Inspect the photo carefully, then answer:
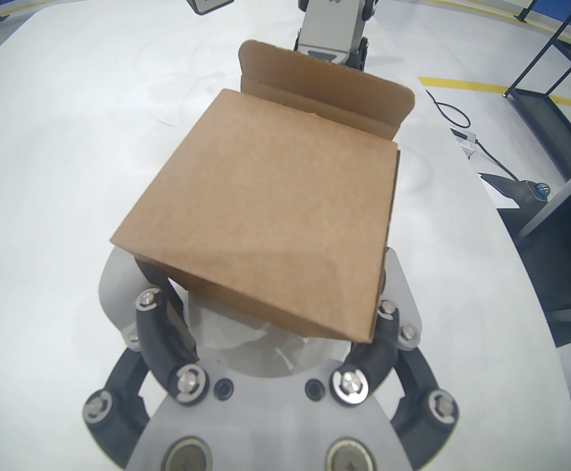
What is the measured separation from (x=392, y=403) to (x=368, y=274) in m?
0.095

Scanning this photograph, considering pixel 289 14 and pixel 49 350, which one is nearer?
pixel 49 350

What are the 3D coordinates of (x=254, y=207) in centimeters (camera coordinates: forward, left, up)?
(8.4, 0.7, 1.3)

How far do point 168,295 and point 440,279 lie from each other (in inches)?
6.93

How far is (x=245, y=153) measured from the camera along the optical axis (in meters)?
0.094

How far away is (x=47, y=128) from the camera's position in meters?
0.181

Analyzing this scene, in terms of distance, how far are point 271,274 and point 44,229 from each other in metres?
0.177

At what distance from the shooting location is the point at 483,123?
1159 mm

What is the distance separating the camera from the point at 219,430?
5.0 centimetres

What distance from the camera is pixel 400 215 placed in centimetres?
17.1

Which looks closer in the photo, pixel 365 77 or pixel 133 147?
pixel 365 77

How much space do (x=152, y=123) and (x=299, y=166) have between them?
0.173m

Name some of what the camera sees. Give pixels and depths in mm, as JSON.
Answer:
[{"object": "carton", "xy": [267, 215], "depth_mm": 83}]

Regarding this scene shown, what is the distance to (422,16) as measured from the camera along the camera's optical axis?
1.867 meters

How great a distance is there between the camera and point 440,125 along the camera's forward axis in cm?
23.1

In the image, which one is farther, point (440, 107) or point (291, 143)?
point (440, 107)

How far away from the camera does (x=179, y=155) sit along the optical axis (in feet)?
0.304

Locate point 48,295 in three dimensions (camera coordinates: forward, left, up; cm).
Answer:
(12.4, 14.0, -3.5)
